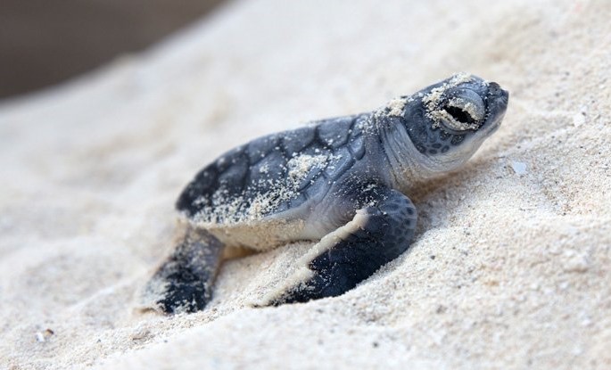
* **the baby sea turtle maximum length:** 3.2 inches
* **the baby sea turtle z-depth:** 6.7 inches
